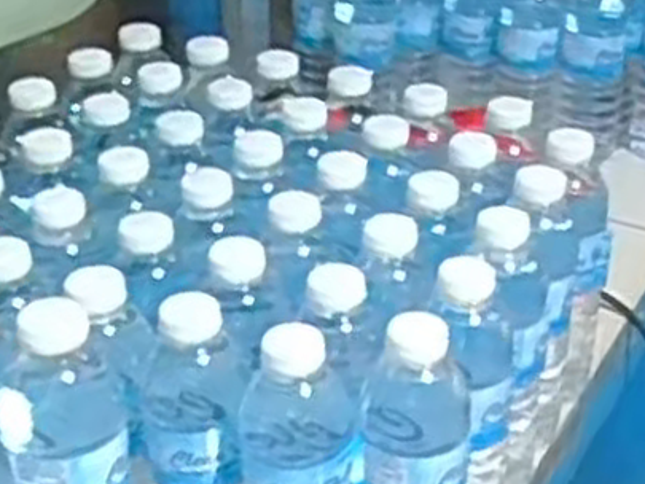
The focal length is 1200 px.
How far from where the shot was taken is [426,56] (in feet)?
3.816

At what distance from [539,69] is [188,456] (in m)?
0.624

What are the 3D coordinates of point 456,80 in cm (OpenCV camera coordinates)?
(13.0, -15.6, 116.7)

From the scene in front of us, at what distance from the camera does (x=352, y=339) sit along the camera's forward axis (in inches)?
26.11

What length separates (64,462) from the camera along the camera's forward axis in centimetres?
55.8

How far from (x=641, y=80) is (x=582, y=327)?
0.400m

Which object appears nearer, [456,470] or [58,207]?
[456,470]

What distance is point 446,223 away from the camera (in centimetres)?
74.1

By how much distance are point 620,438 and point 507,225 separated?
930 mm

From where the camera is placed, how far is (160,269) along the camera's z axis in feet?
2.344

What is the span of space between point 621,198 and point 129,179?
0.622m

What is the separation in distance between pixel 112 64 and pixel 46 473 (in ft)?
1.455

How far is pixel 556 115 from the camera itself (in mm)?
1162

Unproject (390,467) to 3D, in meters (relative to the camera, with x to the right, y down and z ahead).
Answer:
(0.036, 0.117, 0.617)

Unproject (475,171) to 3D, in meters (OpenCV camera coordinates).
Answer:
(0.100, -0.046, 0.786)

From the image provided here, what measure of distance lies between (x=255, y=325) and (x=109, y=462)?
15.4 cm

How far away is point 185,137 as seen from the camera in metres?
0.812

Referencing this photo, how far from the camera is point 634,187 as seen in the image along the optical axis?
1.212m

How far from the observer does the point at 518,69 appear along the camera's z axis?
1143 millimetres
